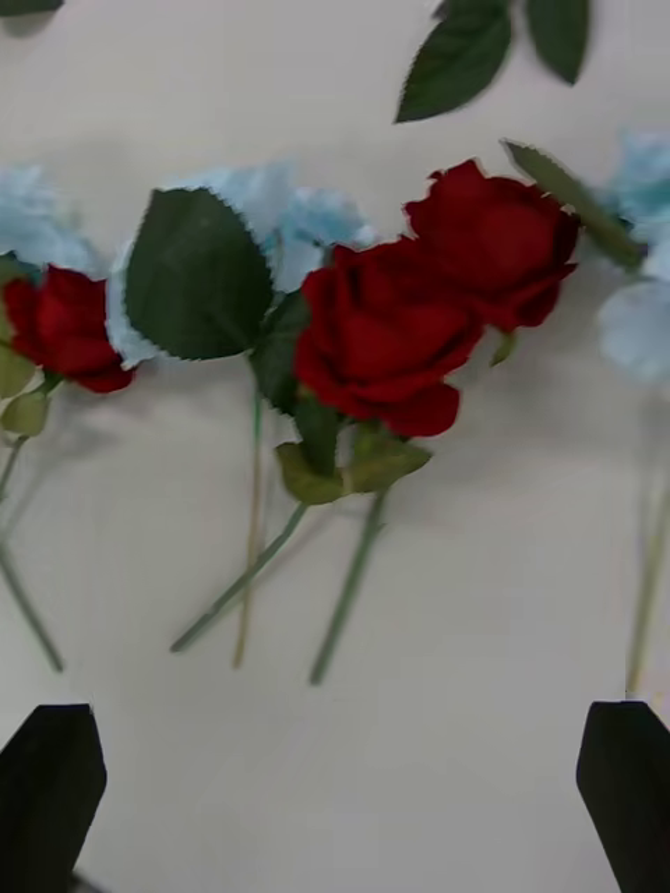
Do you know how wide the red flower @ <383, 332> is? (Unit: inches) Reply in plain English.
The red flower @ <383, 332> has a width of 3.2 inches.
